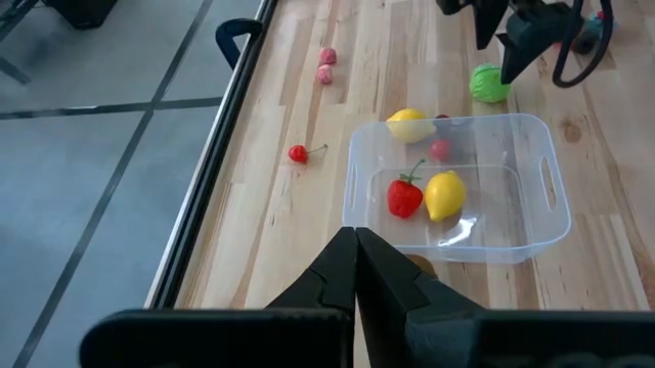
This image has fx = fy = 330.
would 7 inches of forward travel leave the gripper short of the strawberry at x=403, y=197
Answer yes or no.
Yes.
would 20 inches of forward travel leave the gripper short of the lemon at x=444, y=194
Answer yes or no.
No.
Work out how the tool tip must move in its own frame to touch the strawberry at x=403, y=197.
It's 0.072 metres to the right, 0.084 metres down and 0.254 metres forward in the gripper's frame.
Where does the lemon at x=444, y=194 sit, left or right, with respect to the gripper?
Going by the photo, right.
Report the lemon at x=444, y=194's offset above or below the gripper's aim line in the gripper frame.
The up/down move of the end effector in its own frame that lines it up with the lemon at x=444, y=194 is 0.073 metres down.
